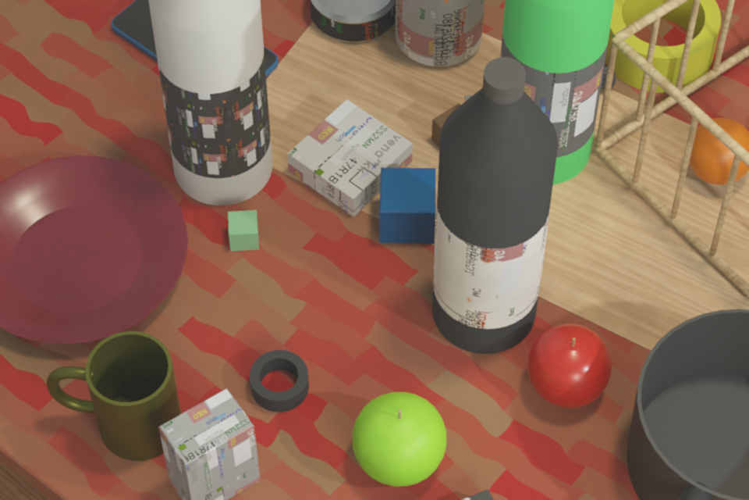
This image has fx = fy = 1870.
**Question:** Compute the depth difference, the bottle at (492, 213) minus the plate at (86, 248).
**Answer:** Roughly -0.22 m.

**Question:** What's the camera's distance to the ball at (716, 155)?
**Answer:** Roughly 1.61 m.

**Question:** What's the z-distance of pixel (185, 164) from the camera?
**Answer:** Roughly 1.61 m.

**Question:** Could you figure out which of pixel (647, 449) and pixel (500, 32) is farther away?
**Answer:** Pixel (500, 32).

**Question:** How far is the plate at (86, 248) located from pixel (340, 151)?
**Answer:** Roughly 0.24 m.

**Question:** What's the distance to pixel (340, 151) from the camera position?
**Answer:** Roughly 1.64 m.

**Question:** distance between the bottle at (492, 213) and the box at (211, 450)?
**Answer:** Roughly 0.28 m.

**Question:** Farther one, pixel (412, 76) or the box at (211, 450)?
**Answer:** Pixel (412, 76).

